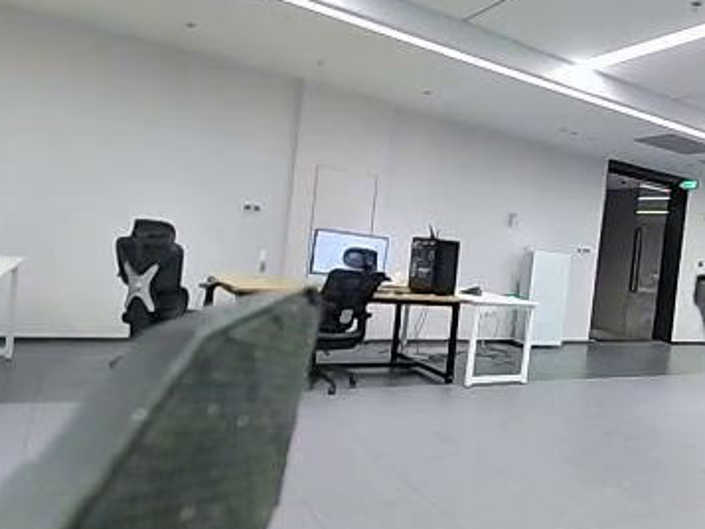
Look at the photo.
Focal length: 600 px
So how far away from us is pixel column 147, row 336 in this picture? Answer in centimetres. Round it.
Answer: ~7cm.
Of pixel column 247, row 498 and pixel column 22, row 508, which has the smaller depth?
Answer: Pixel column 22, row 508.
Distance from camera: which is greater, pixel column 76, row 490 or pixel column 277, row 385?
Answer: Pixel column 277, row 385.
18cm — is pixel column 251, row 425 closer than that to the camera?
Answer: Yes.
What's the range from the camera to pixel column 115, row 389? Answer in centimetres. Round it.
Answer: ~7cm.
